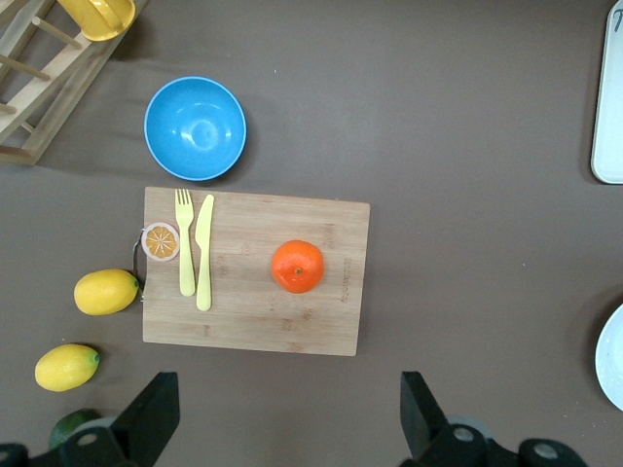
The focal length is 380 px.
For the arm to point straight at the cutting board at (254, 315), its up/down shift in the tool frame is 0.092 metres down.
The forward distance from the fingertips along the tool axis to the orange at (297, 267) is 0.343 metres.
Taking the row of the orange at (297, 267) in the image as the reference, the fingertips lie below it.
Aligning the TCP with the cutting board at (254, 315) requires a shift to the left.
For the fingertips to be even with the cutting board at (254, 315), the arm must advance 0.401 metres.
